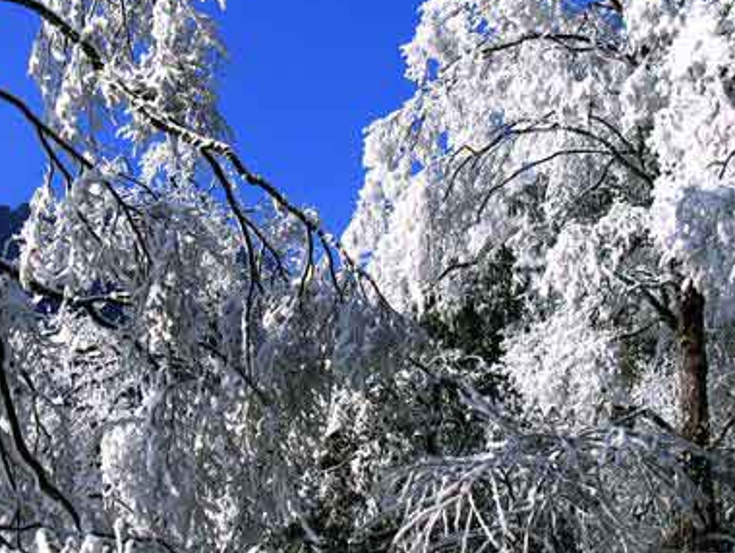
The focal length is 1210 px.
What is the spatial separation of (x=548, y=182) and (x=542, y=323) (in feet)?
3.92

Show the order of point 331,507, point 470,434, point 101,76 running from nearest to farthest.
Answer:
1. point 101,76
2. point 470,434
3. point 331,507

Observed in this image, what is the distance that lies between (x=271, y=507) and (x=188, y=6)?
234 centimetres

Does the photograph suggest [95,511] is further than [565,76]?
No

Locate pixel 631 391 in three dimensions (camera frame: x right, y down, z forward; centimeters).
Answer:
(216, 93, 1018)

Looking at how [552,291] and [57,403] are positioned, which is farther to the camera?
[552,291]

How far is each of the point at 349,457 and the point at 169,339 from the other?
410 centimetres

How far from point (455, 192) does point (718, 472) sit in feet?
9.92

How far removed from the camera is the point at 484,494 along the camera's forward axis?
615 cm

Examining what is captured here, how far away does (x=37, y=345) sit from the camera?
5.81m

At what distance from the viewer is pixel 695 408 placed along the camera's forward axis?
8.92m

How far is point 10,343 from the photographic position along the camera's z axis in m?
5.63

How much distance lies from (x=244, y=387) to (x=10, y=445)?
1.17 meters

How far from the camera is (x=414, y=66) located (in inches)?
446

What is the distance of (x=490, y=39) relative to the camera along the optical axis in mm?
10650

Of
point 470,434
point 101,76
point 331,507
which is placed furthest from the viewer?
point 331,507

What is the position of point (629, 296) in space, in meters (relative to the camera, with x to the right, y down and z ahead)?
(2.04, 0.15, 9.64)

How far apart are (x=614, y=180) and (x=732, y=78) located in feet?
8.76

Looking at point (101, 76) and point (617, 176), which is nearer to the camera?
point (101, 76)

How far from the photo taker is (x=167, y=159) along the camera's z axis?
222 inches

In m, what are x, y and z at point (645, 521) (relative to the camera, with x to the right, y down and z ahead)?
(1.62, 1.42, 7.31)

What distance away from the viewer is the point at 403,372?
614 centimetres

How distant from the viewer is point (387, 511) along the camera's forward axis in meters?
6.08
